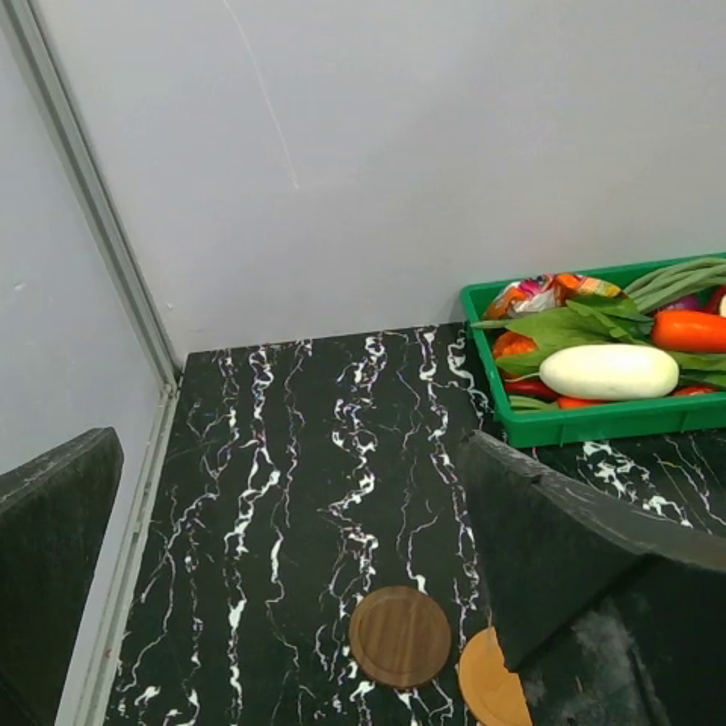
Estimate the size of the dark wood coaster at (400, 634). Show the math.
Real size ≈ 8.5 cm
Opposite edges: (400, 587), (400, 687)
Size in pixels = 687 - 587 = 100 px
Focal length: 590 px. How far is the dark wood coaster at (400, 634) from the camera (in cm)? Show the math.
Depth = focal length * real size / size in pixels = 590 * 8.5 / 100 = 50.1 cm
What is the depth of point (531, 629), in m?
0.10
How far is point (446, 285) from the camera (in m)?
0.79
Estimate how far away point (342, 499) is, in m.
0.64
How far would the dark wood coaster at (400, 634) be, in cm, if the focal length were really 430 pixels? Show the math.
Depth = focal length * real size / size in pixels = 430 * 8.5 / 100 = 36.5 cm
